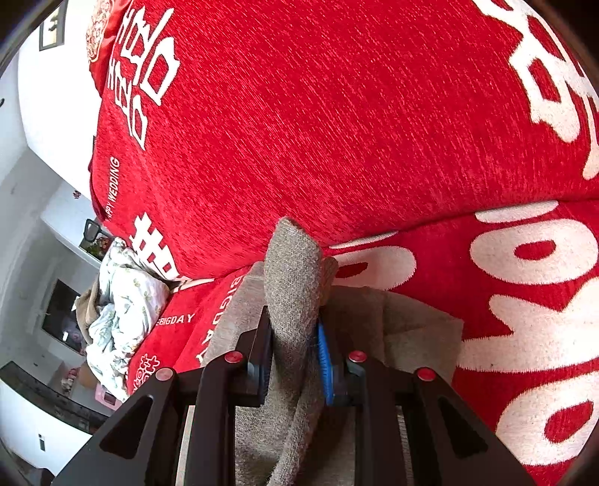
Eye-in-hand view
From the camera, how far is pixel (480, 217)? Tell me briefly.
Somewhere near 0.164 metres.

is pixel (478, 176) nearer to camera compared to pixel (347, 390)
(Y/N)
N

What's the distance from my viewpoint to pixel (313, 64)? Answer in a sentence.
It's 0.114 metres away.

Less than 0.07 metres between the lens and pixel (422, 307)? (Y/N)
N

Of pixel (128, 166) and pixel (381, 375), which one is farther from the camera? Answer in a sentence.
I'd go with pixel (128, 166).

